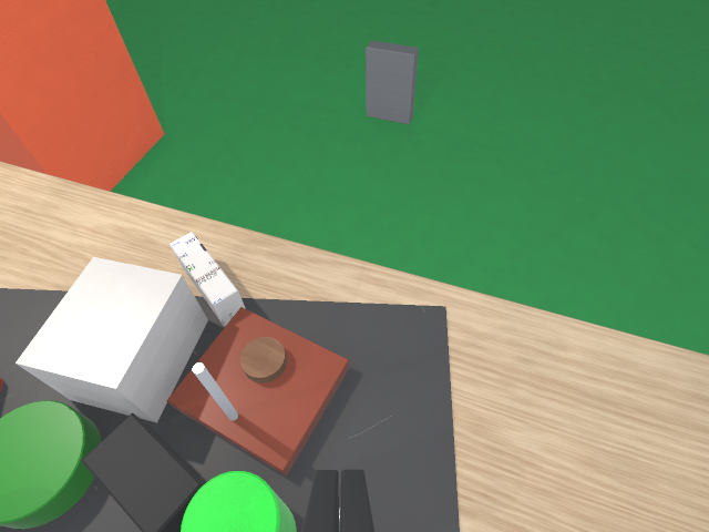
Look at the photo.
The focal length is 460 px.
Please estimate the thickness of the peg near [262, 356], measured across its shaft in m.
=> 0.03
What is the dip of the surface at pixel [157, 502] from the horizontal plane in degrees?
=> 0
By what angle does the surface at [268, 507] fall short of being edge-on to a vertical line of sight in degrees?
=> 89
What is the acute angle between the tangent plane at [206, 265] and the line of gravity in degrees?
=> 90
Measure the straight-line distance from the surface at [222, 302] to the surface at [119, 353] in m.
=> 0.07
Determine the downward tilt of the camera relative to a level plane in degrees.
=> 54
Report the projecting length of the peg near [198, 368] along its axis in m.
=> 0.06
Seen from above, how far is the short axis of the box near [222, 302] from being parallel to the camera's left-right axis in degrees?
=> 36
